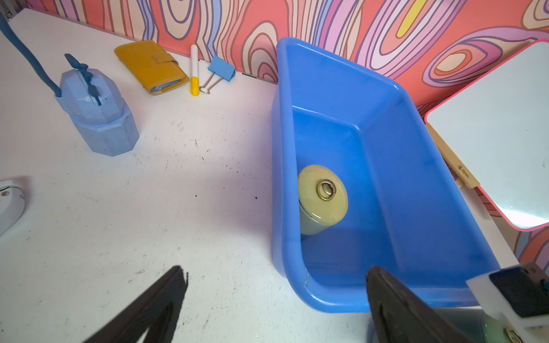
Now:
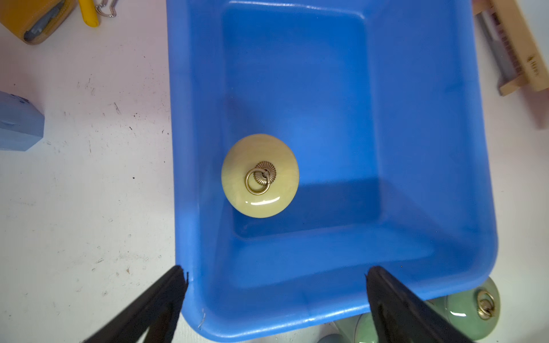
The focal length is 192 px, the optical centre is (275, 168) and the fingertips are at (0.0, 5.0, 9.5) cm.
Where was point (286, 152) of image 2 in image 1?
[339, 179]
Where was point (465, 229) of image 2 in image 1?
[470, 257]
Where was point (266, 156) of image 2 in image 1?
[328, 177]
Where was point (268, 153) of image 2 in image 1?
[329, 176]
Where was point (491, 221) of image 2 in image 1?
[486, 246]
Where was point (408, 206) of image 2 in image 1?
[415, 249]
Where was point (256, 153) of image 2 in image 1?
[321, 174]
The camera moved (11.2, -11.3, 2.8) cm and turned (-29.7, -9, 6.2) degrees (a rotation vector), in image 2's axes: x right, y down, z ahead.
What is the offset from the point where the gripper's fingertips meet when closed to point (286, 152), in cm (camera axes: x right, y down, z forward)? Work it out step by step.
Same point in image 1: (339, 179)
Lens distortion: small
Corrected for the turn = (339, 179) rotated by (29.7, 9, -6.2) degrees = (381, 58)
Parallax in x = 381 − 286 = 95 px
Pixels from centre = 381 − 275 = 106 px
Depth = (focal length × move right − pixels from centre × move ahead) ÷ parallax = (192 × 11.2 − 106 × 2.8) ÷ 95 = (2150.4 − 296.8) ÷ 95 = 1853.6 ÷ 95 = 19.5 cm
Right of the camera = (x − centre x) × depth ÷ focal length = (286 − 275) × 19.5 ÷ 192 = 1.1 cm
Down from the camera = (y − centre y) × depth ÷ focal length = (152 − 168) × 19.5 ÷ 192 = -1.6 cm
From the fingertips = (right, down, depth) − fingertips = (1.1, -1.6, 19.5) − (0.0, 5.0, 9.5) = (1.1, -6.6, 10.0) cm
Between the fingers? no
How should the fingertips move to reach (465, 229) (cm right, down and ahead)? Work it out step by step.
Same point in image 1: (470, 257)
Lens distortion: small
Corrected for the turn = (470, 257) rotated by (29.7, 9, -6.2) degrees = (527, 133)
Parallax in y = 133 − 229 = -96 px
Pixels from centre = 133 − 168 = -35 px
Depth = (focal length × move down − pixels from centre × move ahead) ÷ parallax = (192 × (-11.3) − (-35) × 2.8) ÷ (-96) = (-2169.6 − (-98)) ÷ (-96) = -2071.6 ÷ (-96) = 21.6 cm
Right of the camera ≈ 21.4 cm
Down from the camera ≈ 6.4 cm
From the fingertips = (right, down, depth) − fingertips = (21.4, 6.4, 21.6) − (0.0, 5.0, 9.5) = (21.4, 1.4, 12.1) cm
Between the fingers? no
